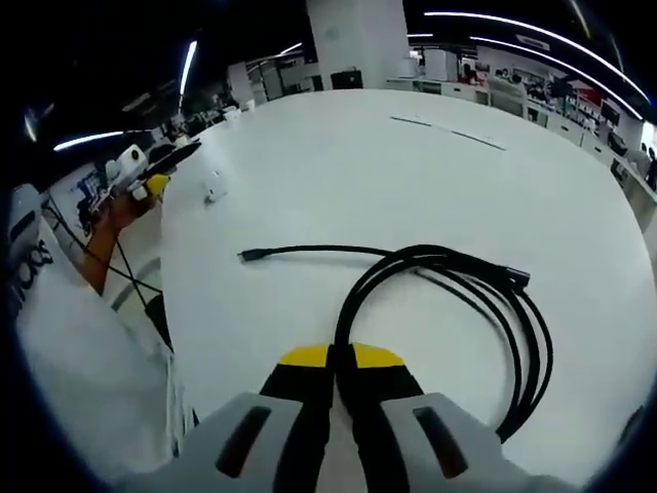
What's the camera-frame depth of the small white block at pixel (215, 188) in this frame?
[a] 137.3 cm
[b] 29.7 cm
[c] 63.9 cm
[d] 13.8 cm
[b]
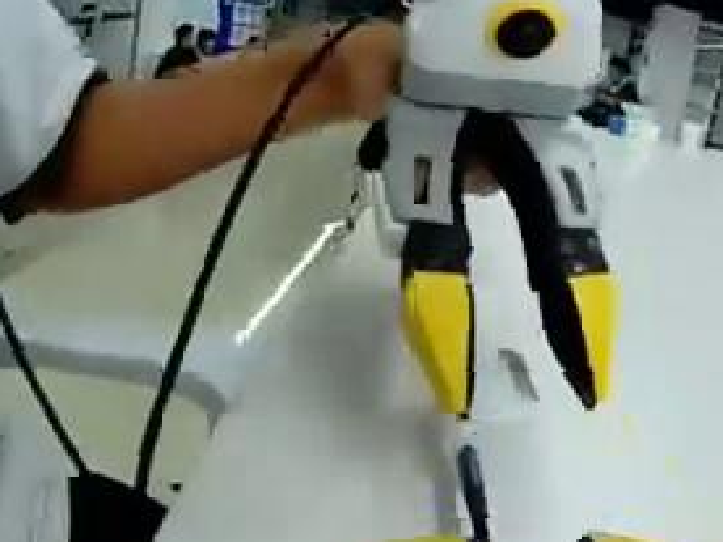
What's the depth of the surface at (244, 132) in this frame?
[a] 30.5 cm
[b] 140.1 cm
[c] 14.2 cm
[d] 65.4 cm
[a]
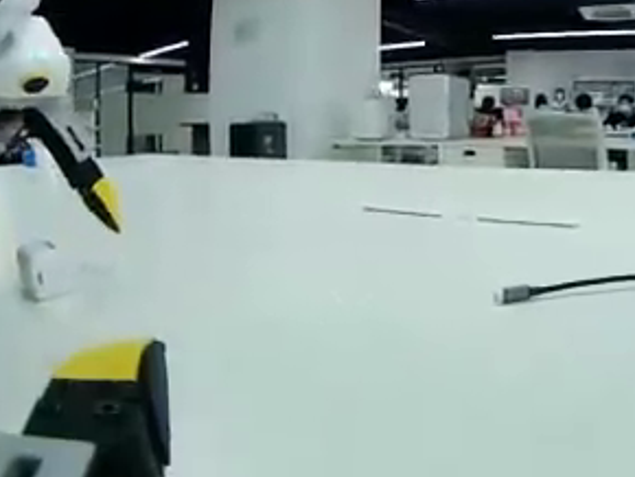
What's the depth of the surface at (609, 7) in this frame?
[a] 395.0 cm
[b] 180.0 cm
[a]
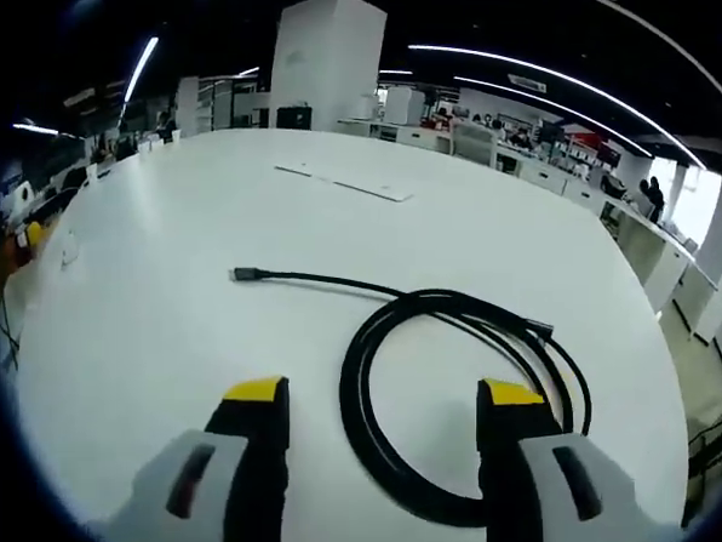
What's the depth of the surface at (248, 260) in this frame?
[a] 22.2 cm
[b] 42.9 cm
[a]
